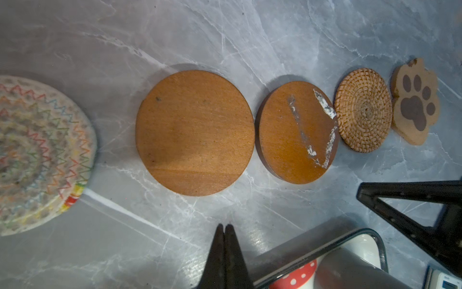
What's the depth to the wooden disc at (196,129)?
1: 322 millimeters
2: 148 millimeters
3: 700 millimeters
=> 2
Please work out how wide the wooden disc at (196,129) is.
1: 55 millimeters
2: 214 millimeters
3: 108 millimeters
4: 424 millimeters
=> 3
The cream woven round at (363,96) — depth?
1: 396 millimeters
2: 220 millimeters
=> 2
